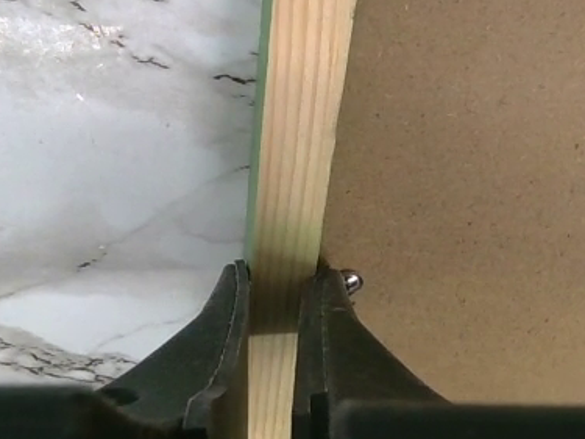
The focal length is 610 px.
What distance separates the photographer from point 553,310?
0.176 m

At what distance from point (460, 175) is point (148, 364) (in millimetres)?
90

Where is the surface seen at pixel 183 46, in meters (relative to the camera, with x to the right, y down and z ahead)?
(-0.023, -0.036, 0.129)

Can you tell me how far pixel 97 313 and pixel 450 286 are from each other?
0.313ft

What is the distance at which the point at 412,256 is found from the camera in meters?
0.161

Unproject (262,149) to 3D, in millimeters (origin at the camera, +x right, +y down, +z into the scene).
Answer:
(-6, -14, 126)

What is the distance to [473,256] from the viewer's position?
163 mm

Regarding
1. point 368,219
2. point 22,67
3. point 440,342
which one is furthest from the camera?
point 440,342

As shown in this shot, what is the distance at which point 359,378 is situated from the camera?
0.084 metres

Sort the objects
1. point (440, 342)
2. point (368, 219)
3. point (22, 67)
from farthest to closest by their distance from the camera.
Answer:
point (440, 342) → point (368, 219) → point (22, 67)

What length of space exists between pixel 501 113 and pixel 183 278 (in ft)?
0.294

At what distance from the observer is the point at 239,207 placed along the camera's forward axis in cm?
15.1

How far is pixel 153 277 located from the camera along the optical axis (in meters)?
0.160

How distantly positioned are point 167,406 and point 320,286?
0.061 m

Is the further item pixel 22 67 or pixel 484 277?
pixel 484 277

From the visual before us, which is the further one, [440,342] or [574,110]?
[440,342]

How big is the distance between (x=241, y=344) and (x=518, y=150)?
0.276ft

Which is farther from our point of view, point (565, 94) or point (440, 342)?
point (440, 342)

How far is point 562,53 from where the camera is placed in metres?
0.134

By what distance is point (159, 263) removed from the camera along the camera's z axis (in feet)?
0.518

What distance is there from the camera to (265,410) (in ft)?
0.514

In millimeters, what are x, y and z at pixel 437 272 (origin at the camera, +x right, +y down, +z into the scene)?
(39, 14, 164)

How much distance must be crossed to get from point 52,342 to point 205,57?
0.091 meters
